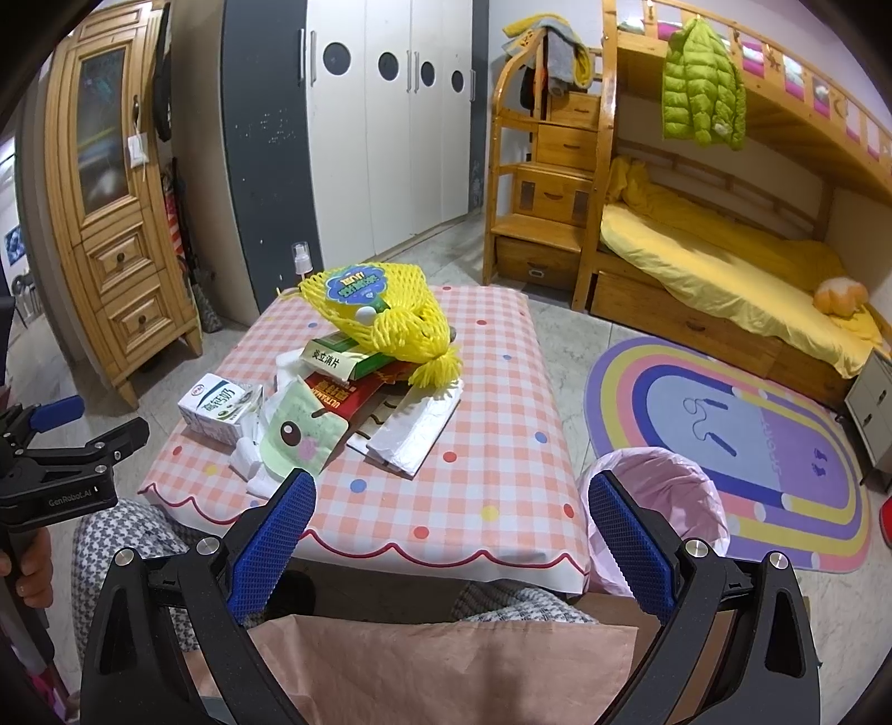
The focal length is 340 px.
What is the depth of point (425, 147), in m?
1.72
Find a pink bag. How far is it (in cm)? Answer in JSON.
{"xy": [664, 502], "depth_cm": 50.4}
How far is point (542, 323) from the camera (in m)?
1.33
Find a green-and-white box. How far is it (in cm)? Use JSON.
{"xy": [349, 357], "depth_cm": 32.4}
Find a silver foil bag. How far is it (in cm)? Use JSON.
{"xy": [418, 427], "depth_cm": 32.7}
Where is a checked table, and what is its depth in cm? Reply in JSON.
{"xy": [491, 446], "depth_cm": 32.7}
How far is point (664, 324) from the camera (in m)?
1.23
